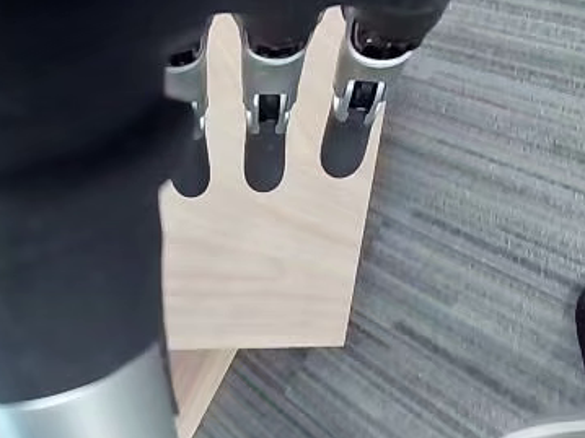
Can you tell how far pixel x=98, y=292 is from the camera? About 6.1 centimetres
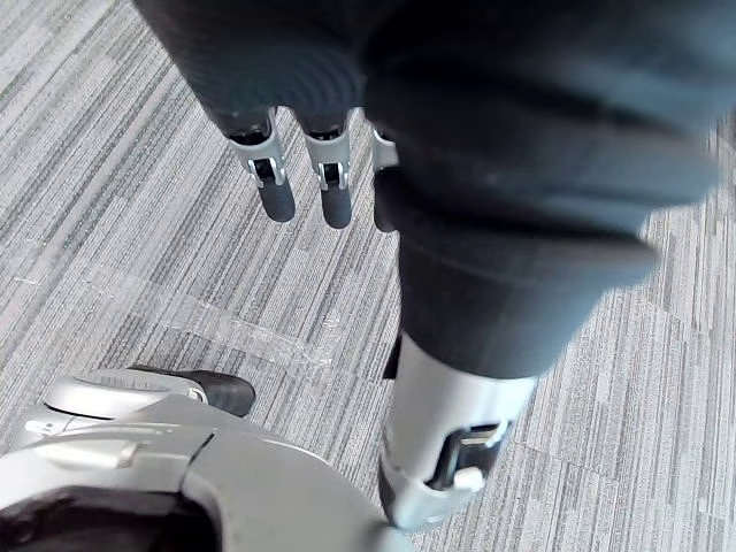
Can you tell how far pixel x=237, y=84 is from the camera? About 6.8 centimetres
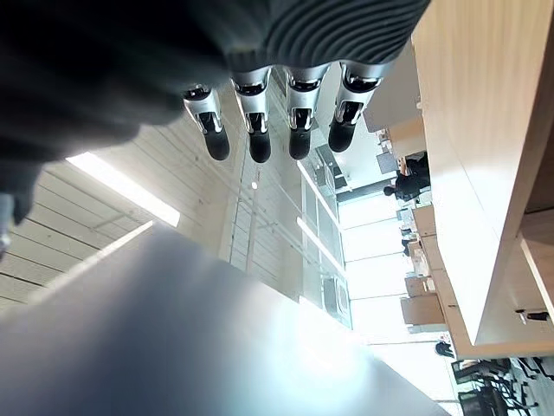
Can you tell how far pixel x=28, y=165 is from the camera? About 8.9 centimetres
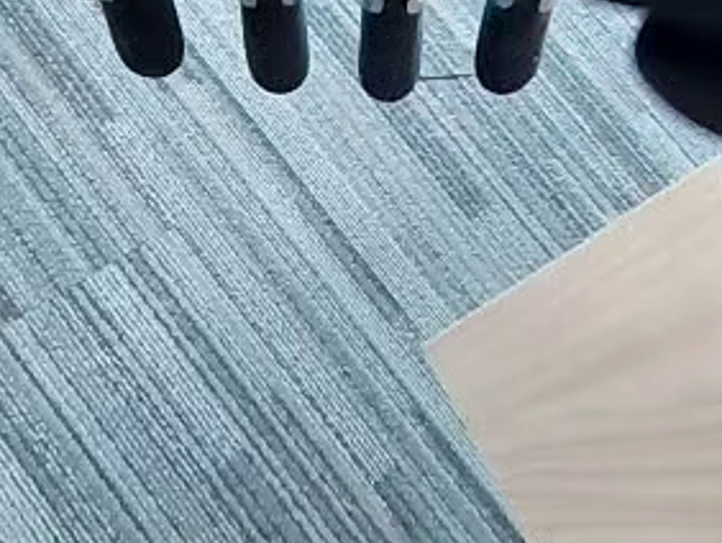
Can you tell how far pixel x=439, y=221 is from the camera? About 62.3 centimetres
